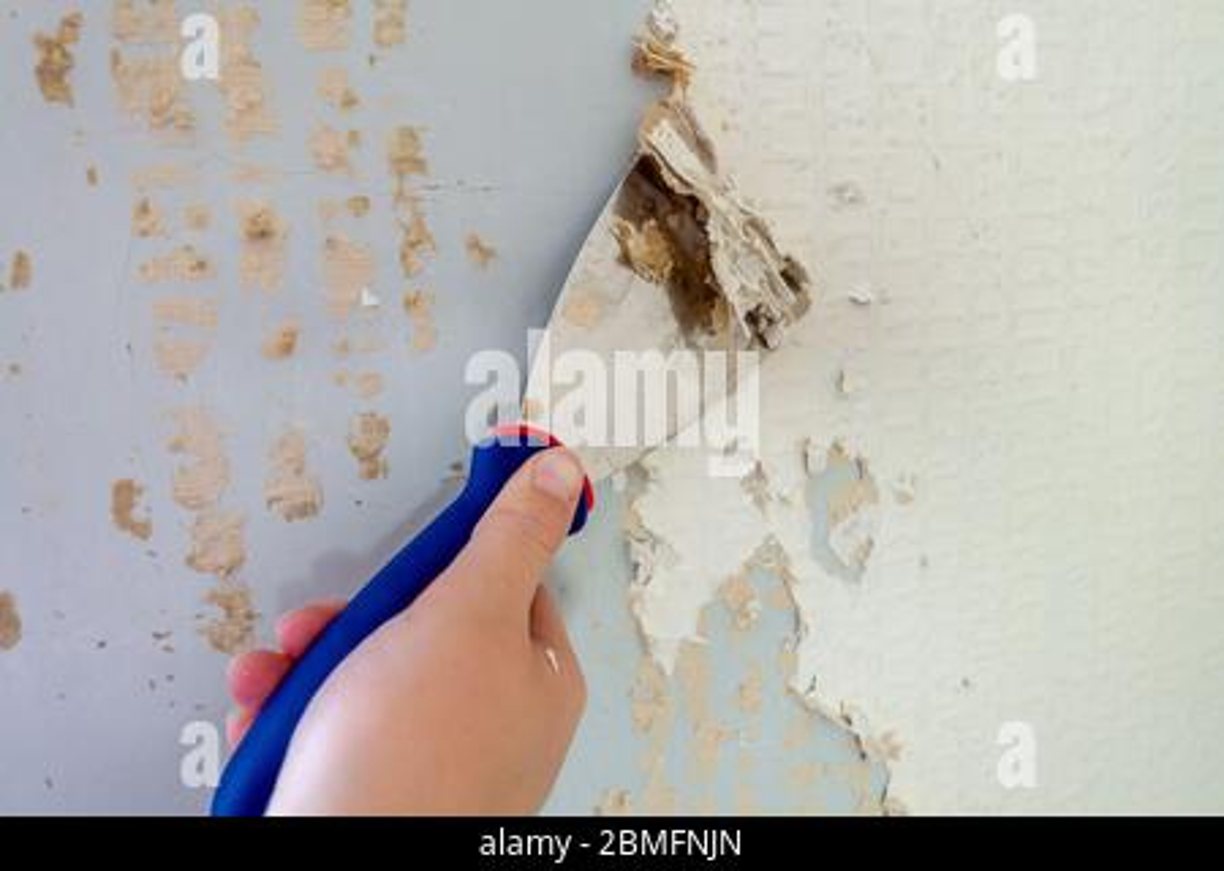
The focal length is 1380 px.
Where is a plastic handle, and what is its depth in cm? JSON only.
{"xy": [371, 616], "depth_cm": 33.6}
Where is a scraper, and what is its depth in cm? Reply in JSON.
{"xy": [605, 314], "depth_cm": 36.8}
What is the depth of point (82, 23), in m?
0.351
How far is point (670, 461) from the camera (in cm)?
38.6
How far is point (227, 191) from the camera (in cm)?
36.0
